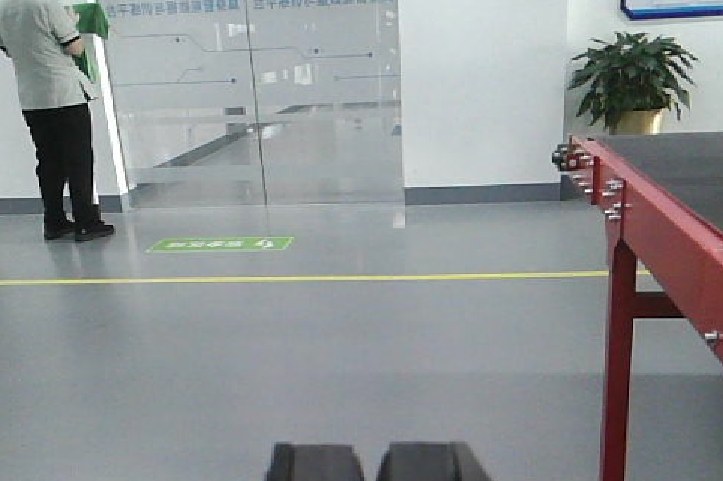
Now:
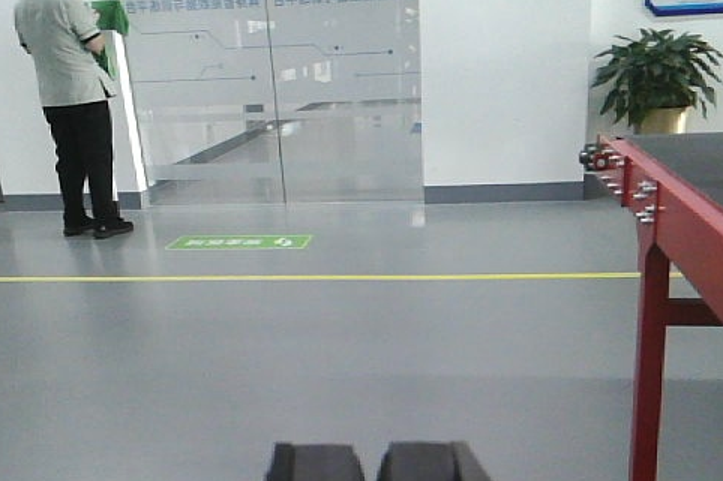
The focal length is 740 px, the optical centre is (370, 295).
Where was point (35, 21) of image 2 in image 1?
[14, 25]
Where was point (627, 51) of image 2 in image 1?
[602, 54]
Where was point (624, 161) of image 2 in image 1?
[594, 160]
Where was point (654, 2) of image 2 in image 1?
[629, 6]
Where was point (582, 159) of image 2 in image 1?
[555, 159]
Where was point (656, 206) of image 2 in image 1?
[622, 203]
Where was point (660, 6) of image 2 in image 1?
[635, 10]
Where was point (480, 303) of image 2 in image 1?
[459, 302]
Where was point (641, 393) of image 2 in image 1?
[610, 384]
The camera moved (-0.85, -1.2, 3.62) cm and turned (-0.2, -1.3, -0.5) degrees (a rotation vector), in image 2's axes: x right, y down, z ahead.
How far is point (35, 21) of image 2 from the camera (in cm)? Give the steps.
Same point in image 1: (14, 25)
Lens distortion: small
With the camera's turn undone = (14, 25) rotated by (0.2, 1.3, 0.5) degrees = (36, 22)
Disparity in x = 36 - 35 = 1 px, too small to triangulate
Depth by eye ≈ 369.5 cm
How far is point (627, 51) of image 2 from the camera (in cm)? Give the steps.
Same point in image 1: (602, 54)
Lens distortion: small
With the camera's turn undone = (602, 54) rotated by (0.2, 1.3, 0.5) degrees = (623, 51)
Disparity in x = 623 - 627 = -4 px, too small to triangulate
Depth by eye ≈ 403.6 cm
